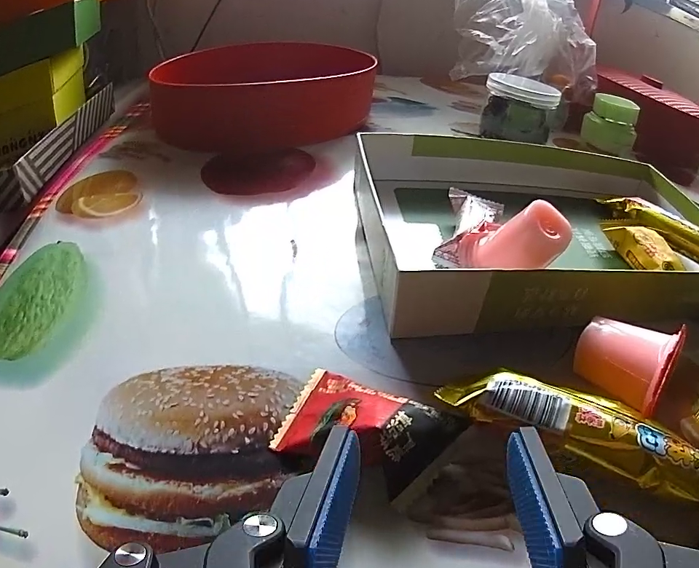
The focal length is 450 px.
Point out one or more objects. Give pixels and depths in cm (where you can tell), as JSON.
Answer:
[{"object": "red-and-black packet", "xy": [375, 420], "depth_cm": 13.8}, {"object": "crumpled clear plastic bag", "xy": [520, 12]}, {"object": "red round tub", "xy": [266, 92], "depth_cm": 30.7}]

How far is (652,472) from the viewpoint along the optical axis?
0.120 m

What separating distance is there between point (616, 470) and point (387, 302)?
0.114 metres

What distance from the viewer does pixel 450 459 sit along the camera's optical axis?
14.5 cm

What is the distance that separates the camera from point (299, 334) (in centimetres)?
19.2

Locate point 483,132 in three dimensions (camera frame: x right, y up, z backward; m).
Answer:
(0.122, 0.147, -0.396)

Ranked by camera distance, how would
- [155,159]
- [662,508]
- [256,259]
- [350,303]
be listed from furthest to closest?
[155,159] > [256,259] > [350,303] > [662,508]

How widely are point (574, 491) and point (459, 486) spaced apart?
68 mm

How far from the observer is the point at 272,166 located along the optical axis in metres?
0.318

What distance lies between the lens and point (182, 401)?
0.532 feet

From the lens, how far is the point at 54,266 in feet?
0.723

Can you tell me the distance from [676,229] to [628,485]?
0.654 ft

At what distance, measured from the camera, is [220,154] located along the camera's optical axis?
333 millimetres

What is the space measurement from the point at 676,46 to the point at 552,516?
0.848 metres

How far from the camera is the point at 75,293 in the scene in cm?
20.4

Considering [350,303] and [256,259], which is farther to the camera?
[256,259]

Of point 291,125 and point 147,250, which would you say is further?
point 291,125

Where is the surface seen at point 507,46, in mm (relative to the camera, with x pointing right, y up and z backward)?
(163, 270, -427)
